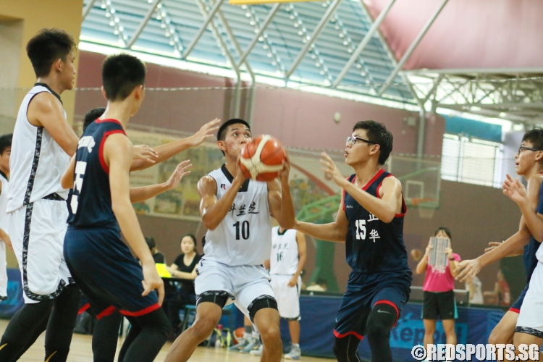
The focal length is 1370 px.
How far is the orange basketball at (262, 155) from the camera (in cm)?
893.5
